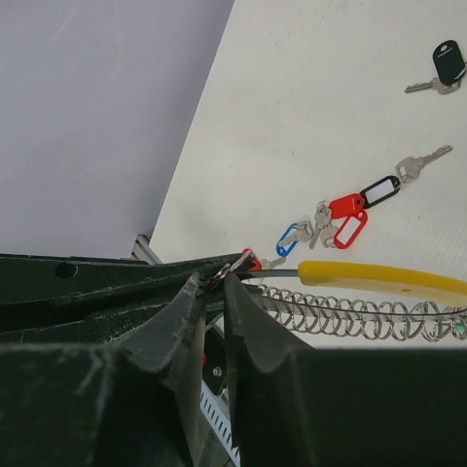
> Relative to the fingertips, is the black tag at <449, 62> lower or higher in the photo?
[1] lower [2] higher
2
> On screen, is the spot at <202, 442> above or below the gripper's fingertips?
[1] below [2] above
1
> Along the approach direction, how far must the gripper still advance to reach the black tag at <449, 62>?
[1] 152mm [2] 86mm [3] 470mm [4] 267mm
4
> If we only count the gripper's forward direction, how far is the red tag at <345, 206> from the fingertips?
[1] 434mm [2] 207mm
2
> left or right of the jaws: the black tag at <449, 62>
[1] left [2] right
2
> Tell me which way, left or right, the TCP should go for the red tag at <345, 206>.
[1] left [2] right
2
